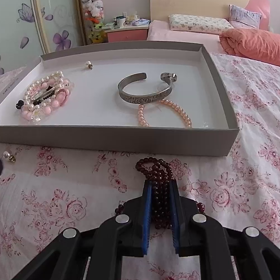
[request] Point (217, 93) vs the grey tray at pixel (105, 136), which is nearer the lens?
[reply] The grey tray at pixel (105, 136)
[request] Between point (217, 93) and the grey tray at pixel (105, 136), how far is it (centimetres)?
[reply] 13.0 cm
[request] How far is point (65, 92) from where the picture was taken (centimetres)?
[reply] 20.9 cm
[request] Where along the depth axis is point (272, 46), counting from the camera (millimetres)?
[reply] 701 mm
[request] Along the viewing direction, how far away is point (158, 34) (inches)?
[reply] 51.3 in
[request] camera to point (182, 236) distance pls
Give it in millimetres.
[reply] 64 mm
